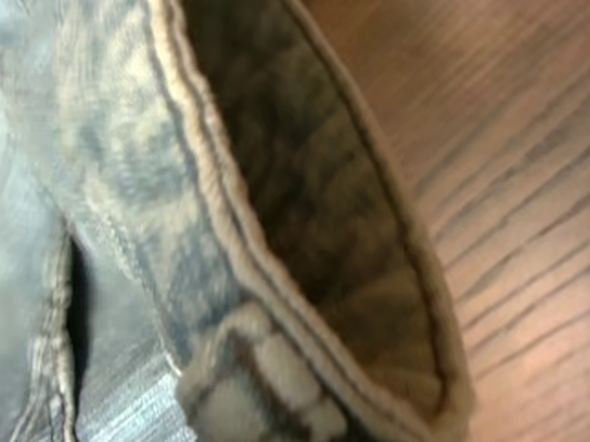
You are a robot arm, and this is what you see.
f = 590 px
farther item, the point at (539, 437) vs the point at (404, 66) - The point at (539, 437)
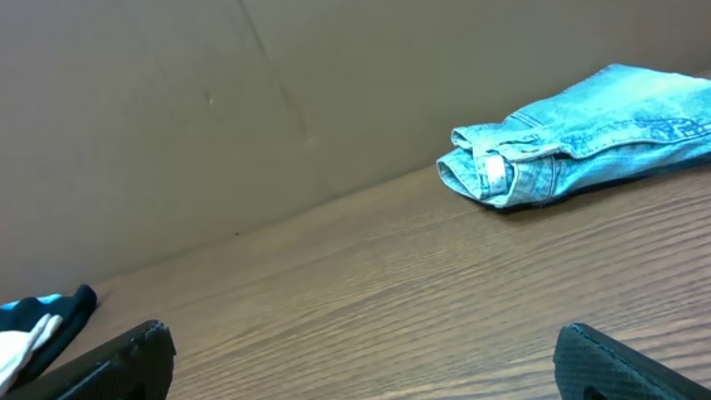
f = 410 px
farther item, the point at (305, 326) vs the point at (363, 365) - The point at (305, 326)
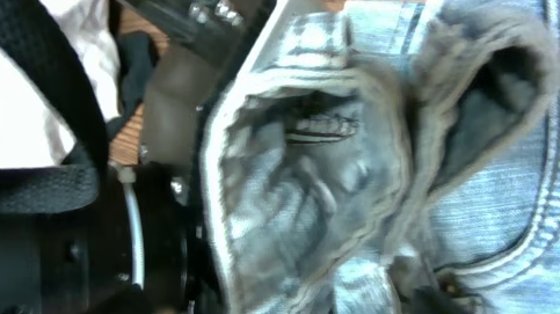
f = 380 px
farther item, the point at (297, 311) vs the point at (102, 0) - The point at (102, 0)
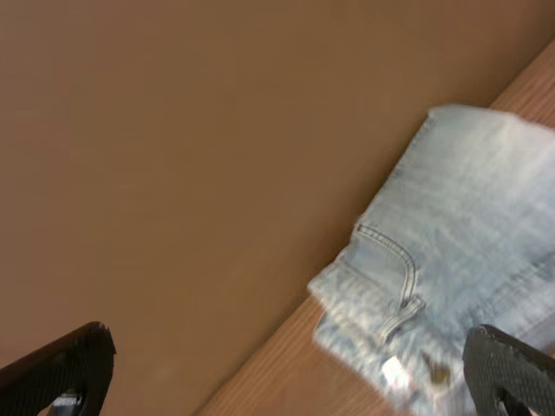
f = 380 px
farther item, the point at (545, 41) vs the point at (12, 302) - The point at (545, 41)
